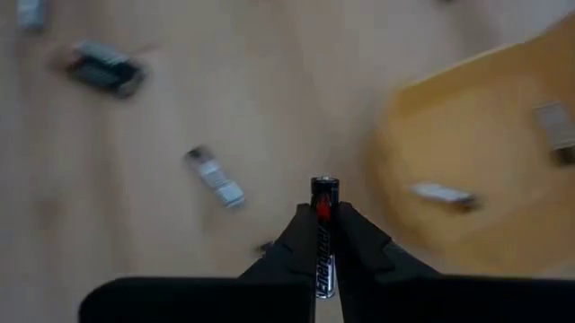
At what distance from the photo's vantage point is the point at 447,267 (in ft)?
0.560

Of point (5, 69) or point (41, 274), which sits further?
point (5, 69)

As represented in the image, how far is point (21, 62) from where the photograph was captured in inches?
7.27

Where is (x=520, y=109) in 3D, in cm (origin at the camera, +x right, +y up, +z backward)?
(15.5, 3.6, -19.4)

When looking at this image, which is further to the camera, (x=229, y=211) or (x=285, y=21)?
(x=285, y=21)

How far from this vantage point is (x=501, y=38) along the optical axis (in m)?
0.210

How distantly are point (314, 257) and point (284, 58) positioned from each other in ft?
0.520

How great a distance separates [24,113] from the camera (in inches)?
7.04

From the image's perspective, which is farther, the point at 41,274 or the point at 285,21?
the point at 285,21

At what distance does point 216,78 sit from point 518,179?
205mm

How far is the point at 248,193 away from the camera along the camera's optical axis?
0.178 metres

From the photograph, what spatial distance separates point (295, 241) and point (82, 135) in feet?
0.561

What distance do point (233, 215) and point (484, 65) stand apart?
0.187 m

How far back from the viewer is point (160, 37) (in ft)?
0.636

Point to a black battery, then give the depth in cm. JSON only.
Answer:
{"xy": [324, 199], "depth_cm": 9.6}

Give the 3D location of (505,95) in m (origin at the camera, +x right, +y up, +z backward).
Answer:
(0.146, 0.046, -0.196)

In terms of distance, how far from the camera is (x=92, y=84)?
18.5 cm

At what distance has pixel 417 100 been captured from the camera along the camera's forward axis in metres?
0.188
